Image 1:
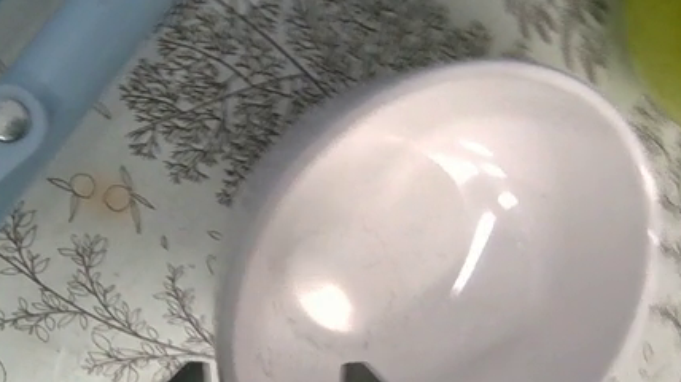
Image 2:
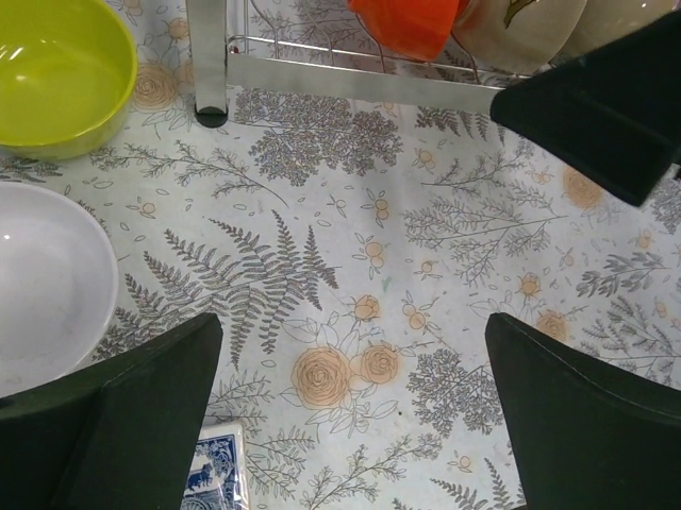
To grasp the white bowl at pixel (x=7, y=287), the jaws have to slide left.
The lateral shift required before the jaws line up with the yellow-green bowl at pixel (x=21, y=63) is 21 centimetres to the left.
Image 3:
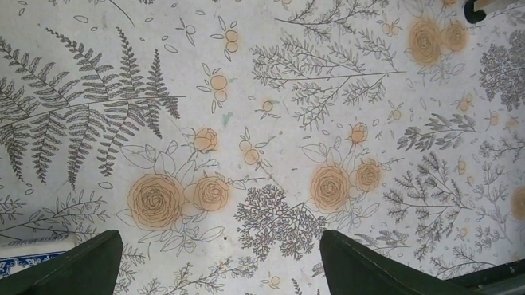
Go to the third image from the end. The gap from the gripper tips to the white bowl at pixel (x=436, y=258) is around 7 centimetres.
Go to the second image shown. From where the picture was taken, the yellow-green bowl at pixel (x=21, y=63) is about 29 centimetres away.
